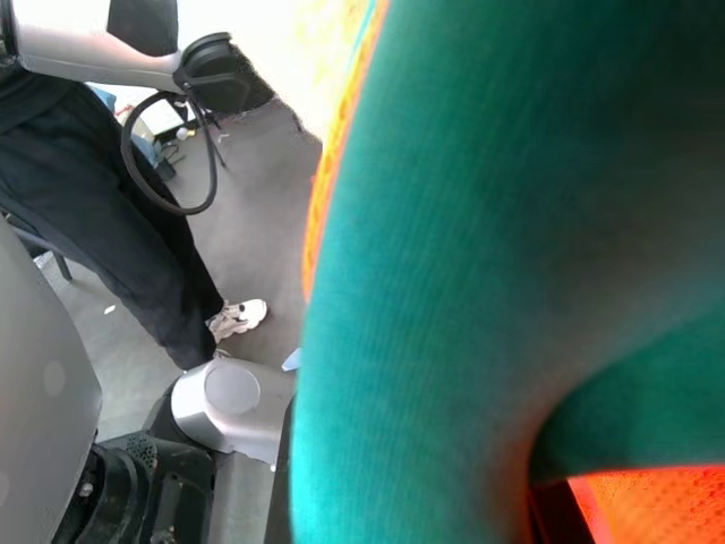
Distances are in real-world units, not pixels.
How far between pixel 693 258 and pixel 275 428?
1.234 feet

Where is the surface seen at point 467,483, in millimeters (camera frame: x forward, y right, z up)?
(57, 14, -27)

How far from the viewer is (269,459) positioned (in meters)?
0.38

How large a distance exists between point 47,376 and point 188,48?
0.693 ft

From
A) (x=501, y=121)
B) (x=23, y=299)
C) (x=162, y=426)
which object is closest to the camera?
(x=501, y=121)

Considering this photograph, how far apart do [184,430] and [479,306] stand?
35.2 cm

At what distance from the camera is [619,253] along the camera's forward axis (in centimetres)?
5.3

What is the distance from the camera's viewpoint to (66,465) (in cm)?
20.7

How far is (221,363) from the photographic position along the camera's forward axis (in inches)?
15.29

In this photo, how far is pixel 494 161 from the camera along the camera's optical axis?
5.0cm

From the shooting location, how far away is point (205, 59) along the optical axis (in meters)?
0.29

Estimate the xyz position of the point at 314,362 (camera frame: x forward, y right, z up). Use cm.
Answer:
(6.1, -0.6, -1.2)

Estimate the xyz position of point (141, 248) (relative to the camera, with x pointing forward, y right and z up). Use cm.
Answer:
(89.9, -43.5, 4.6)

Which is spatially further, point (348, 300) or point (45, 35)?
point (45, 35)

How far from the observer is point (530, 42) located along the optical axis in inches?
1.62

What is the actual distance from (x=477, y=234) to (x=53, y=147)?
936 millimetres

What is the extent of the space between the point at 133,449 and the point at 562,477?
11.85 inches

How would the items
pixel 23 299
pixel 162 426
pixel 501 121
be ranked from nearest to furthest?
pixel 501 121
pixel 23 299
pixel 162 426

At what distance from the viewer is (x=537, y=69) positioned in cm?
4.2

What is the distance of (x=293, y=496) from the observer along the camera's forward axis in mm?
68

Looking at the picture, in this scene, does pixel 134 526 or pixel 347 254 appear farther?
pixel 134 526

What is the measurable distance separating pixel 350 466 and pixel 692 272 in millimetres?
48

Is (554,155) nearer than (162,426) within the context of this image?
Yes
